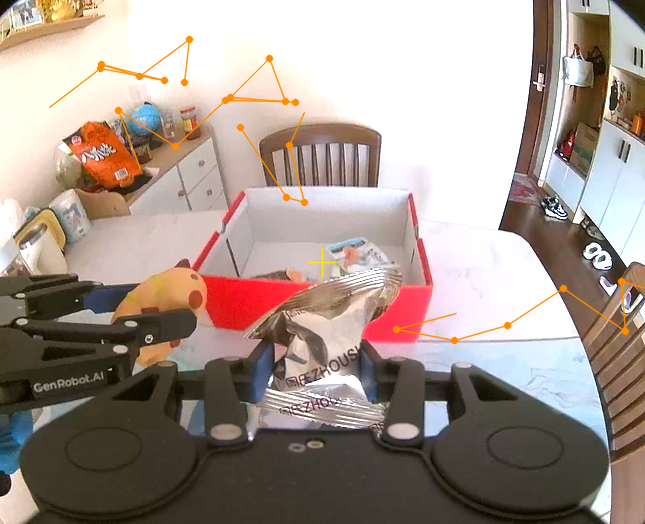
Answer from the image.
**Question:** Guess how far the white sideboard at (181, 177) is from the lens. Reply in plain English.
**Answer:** The estimated depth of the white sideboard at (181, 177) from the camera is 93.6 cm.

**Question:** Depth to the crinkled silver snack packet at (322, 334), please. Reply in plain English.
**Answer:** From where the picture was taken, the crinkled silver snack packet at (322, 334) is about 12.8 cm away.

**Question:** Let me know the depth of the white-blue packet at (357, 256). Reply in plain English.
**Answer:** Along the camera's viewing axis, the white-blue packet at (357, 256) is 41.7 cm out.

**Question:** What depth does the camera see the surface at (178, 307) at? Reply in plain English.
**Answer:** The z-distance from the camera to the surface at (178, 307) is 16.8 cm.

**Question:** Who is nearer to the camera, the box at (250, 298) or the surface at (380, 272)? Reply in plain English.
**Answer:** Between the box at (250, 298) and the surface at (380, 272), the one closer to the camera is the surface at (380, 272).

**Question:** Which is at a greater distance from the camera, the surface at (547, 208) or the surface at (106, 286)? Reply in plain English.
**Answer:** Of the surface at (547, 208) and the surface at (106, 286), the one farther from the camera is the surface at (547, 208).

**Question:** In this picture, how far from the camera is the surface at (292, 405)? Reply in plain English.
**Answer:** The surface at (292, 405) appears at a camera distance of 12.7 cm.

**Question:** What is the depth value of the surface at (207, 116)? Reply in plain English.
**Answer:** The camera is separated from the surface at (207, 116) by 106.5 cm.

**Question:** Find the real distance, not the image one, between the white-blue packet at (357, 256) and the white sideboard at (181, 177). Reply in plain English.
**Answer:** A string stretched from the white-blue packet at (357, 256) to the white sideboard at (181, 177) would measure 80.6 cm.

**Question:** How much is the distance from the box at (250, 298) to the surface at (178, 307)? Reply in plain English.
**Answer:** Taking depth into account, the box at (250, 298) and the surface at (178, 307) are 17.3 cm apart.

